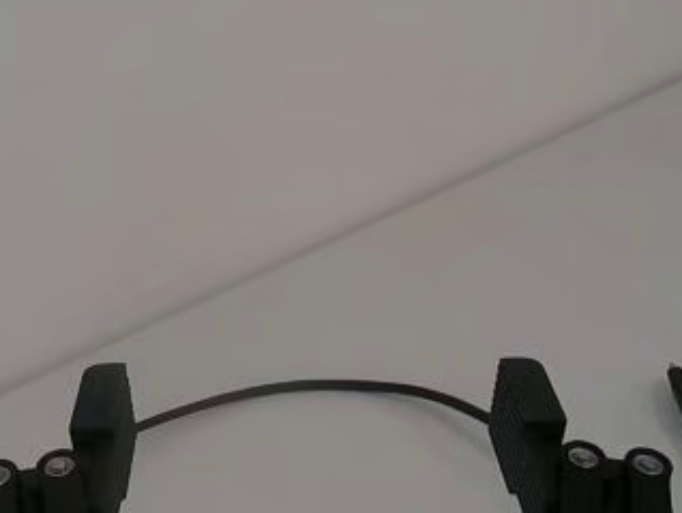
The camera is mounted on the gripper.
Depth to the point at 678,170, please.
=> approx. 58.1 centimeters
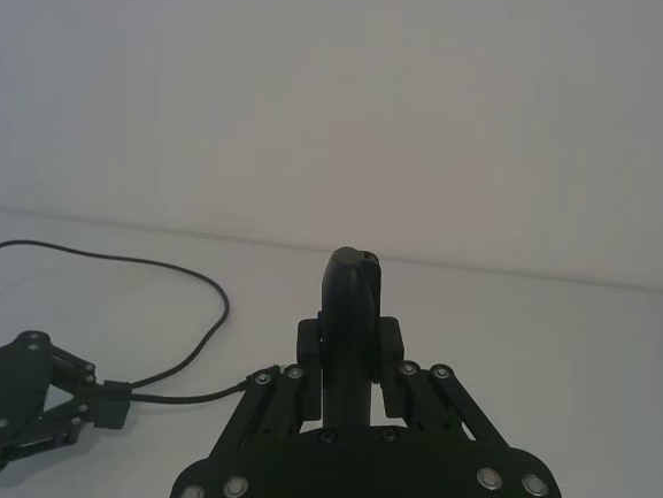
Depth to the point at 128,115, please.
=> approx. 51.8 centimeters
